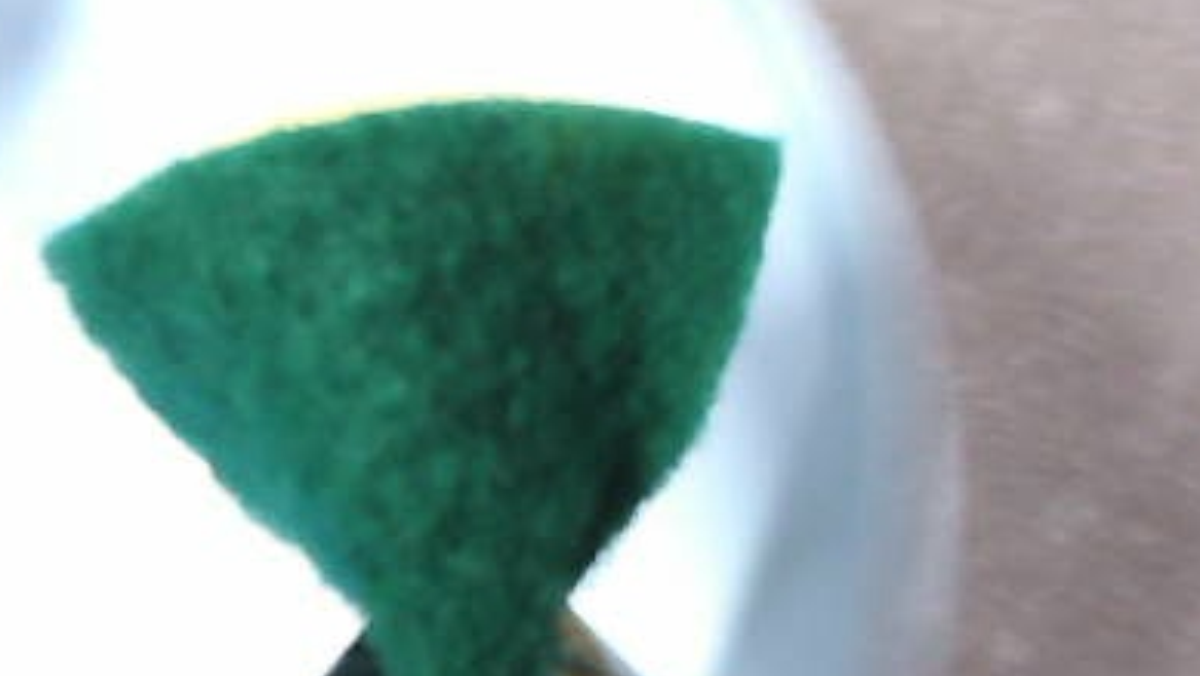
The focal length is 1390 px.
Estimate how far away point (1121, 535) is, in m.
0.283
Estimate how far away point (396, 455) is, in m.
0.097
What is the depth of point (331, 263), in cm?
10.0
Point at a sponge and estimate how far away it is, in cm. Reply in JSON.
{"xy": [436, 331], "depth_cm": 9.8}
